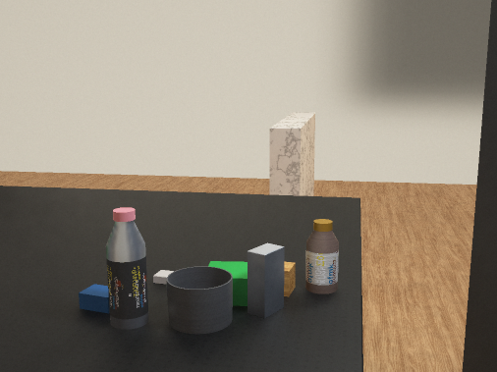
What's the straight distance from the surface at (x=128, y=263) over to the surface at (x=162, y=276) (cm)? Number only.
19.0
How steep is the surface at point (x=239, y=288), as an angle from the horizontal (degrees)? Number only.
90
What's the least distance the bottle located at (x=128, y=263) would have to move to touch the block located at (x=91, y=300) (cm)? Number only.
1.8
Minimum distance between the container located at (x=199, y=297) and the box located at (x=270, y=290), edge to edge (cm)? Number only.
2.4
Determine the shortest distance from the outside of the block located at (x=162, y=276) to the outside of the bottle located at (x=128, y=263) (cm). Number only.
11.8
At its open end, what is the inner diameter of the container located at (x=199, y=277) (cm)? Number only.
8.9
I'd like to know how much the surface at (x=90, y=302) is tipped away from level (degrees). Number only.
90
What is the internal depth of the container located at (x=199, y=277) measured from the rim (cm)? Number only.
5.8
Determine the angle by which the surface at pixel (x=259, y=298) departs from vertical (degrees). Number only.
0
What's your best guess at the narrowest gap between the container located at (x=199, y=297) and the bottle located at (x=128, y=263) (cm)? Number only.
2.8
